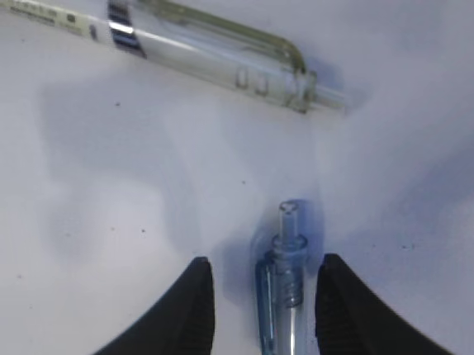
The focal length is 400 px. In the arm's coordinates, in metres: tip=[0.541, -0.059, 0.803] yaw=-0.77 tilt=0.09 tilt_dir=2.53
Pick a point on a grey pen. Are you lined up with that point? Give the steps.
Grey pen: pixel (279, 272)
Where the gripper would land: (261, 267)
Offset right in the image ≈ 0.005 m
Offset up in the image ≈ 0.001 m
Image right, in the arm's axes = (cos(yaw), sin(yaw)) = (cos(-0.77), sin(-0.77)) = (0.718, -0.696)
Image up, in the arm's axes = (-sin(yaw), cos(yaw)) = (0.696, 0.718)
Move = offset right × image right + offset up × image up = 0.005 × (0.718, -0.696) + 0.001 × (0.696, 0.718) = (0.004, -0.003) m
Goal = tip + move = (0.541, -0.059) + (0.004, -0.003) = (0.545, -0.062) m
Distance to move = √(0.004² + (-0.003)²) = 0.005 m
Lined up (within 0.02 m)? 0.005 < 0.02, so yes
